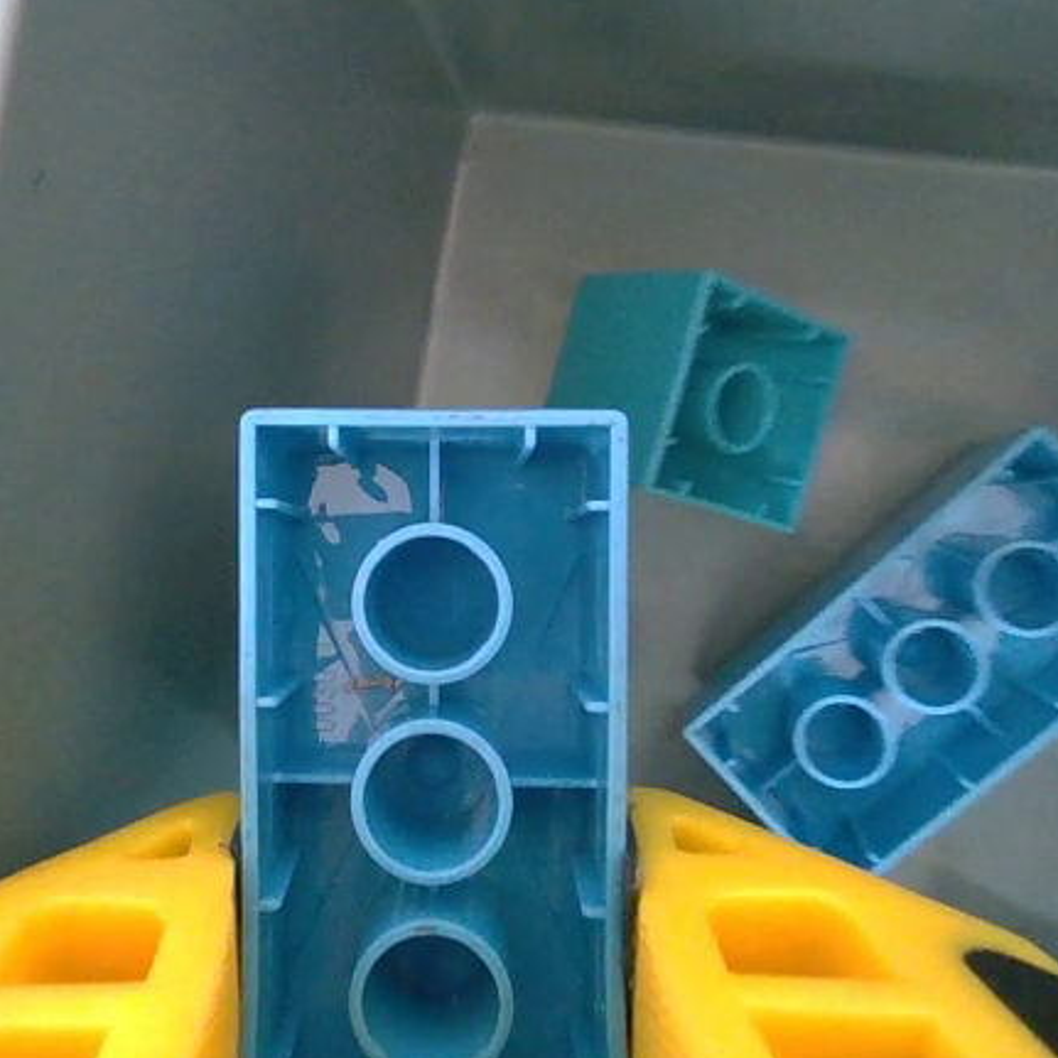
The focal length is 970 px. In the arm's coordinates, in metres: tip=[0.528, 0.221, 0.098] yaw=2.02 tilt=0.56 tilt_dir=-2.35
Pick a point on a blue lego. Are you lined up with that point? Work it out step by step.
Blue lego: at (433, 558)
Going straight down, the gripper lands at: (433, 850)
Error right in the image ~ 0.001 m
Error up in the image ~ 0.028 m
Image right, in the arm's axes = (cos(yaw), sin(yaw)) = (cos(2.02), sin(2.02)) = (-0.434, 0.901)
Image up, in the arm's axes = (-sin(yaw), cos(yaw)) = (-0.901, -0.434)
Move = error right * image right + error up * image up = 0.001 * (-0.434, 0.901) + 0.028 * (-0.901, -0.434) = (-0.026, -0.011) m
Goal = tip + move = (0.528, 0.221) + (-0.026, -0.011) = (0.502, 0.210) m
Distance to move = sqrt((-0.026)**2 + (-0.011)**2) = 0.028 m
Lined up (within 0.02 m)? 0.028 >= 0.02, so no
